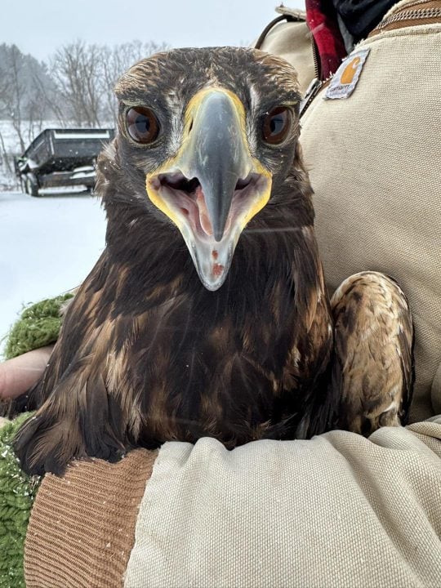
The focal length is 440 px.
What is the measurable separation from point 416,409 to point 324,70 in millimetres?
1648

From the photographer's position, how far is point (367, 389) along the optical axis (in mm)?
1454

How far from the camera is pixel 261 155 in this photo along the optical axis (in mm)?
1154

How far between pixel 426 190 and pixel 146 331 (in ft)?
3.20

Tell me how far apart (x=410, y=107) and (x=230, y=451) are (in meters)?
1.20

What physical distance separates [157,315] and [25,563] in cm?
70

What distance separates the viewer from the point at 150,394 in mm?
1299

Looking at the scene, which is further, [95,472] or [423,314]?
[423,314]

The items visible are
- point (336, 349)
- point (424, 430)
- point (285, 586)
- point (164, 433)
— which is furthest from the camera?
point (336, 349)

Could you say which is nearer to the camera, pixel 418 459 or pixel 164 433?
pixel 418 459

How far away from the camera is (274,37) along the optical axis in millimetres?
2674

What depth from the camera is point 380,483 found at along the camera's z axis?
3.08 feet

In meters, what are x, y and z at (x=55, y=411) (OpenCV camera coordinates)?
(-0.53, 0.38, 1.40)

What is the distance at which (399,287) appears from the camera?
149 cm

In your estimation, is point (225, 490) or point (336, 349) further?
point (336, 349)

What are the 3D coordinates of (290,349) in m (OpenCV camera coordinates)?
(0.22, 0.18, 1.39)

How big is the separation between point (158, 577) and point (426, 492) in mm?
567

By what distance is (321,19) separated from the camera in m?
2.11

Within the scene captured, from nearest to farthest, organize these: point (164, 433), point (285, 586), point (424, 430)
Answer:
point (285, 586) < point (424, 430) < point (164, 433)

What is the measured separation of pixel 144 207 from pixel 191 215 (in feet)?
1.06

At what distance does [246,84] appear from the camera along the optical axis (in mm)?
1103

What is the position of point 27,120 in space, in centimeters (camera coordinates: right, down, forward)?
(-821, -737, 1853)

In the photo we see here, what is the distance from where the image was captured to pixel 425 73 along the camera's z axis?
1.38 metres
